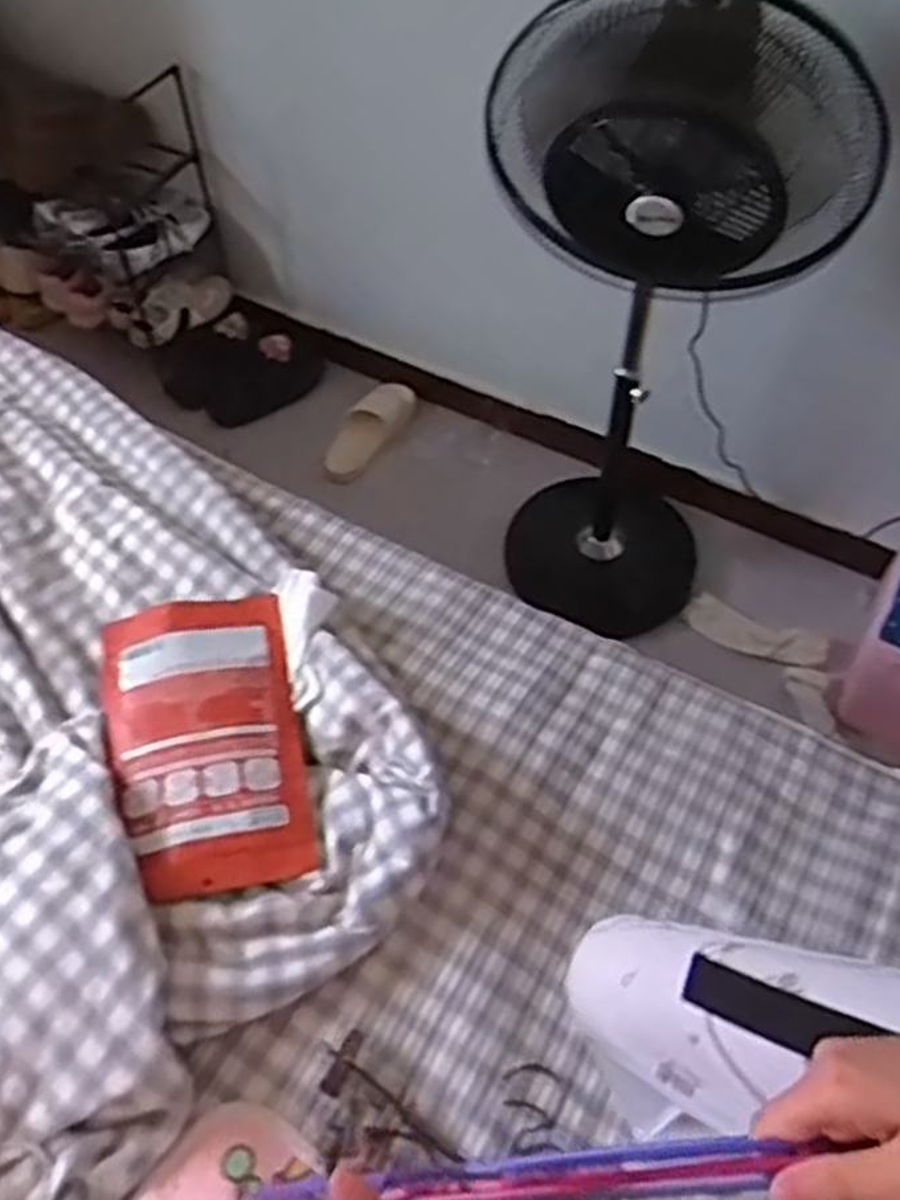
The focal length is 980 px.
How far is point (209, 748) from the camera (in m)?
0.985
